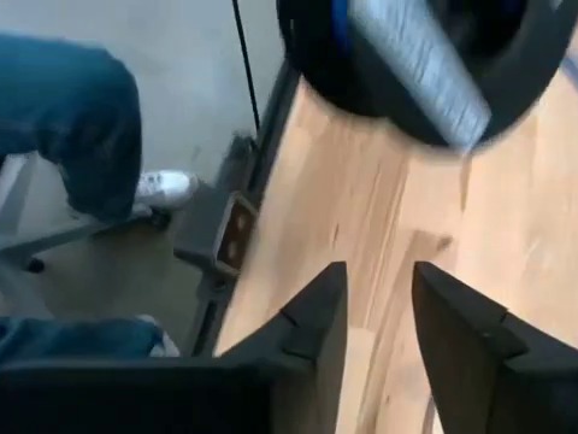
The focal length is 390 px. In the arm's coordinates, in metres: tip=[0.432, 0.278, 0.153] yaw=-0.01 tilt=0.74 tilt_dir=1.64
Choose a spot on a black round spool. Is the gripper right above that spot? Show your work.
Black round spool: pixel (508, 34)
Spot straight below the gripper: (378, 332)
Error right in the image ≈ 0.031 m
Error up in the image ≈ 0.049 m
Image right, in the arm's axes = (cos(yaw), sin(yaw)) = (cos(-0.01), sin(-0.01)) = (1.000, -0.010)
Image up, in the arm's axes = (-sin(yaw), cos(yaw)) = (0.010, 1.000)
Move = error right × image right + error up × image up = 0.031 × (1.000, -0.010) + 0.049 × (0.010, 1.000) = (0.031, 0.049) m
New position = tip + move = (0.432, 0.278) + (0.031, 0.049) = (0.463, 0.327) m
Distance to move = √(0.031² + 0.049²) = 0.058 m
Lined up (within 0.02 m)? 0.058 ≥ 0.02, so no
